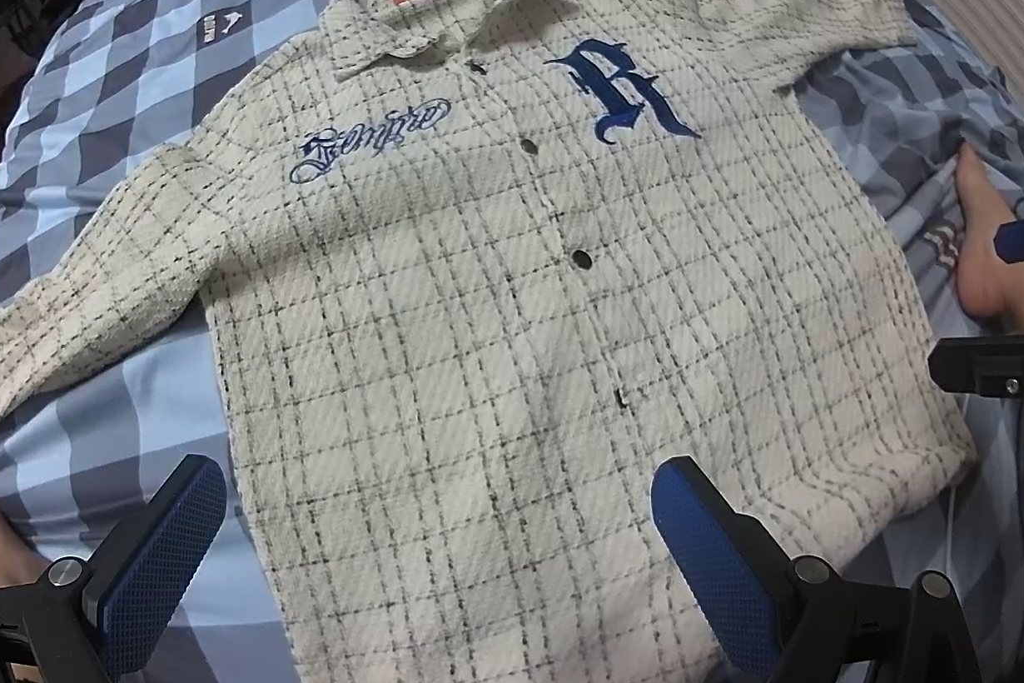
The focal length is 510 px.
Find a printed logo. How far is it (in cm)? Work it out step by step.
Location: (324, 146)
Edges: (299, 161), (450, 102)
Size in the image = √((450 − 299)² + (161 − 102)²) = 162 px
Real size ≈ 14.1 cm
Depth = focal length × real size ÷ size in the image = 510 × 14.1 ÷ 162 = 44.4 cm
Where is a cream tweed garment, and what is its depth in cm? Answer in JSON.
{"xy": [518, 236], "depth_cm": 37.6}
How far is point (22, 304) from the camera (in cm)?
39.9
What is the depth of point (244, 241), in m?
0.381
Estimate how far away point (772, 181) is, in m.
0.375
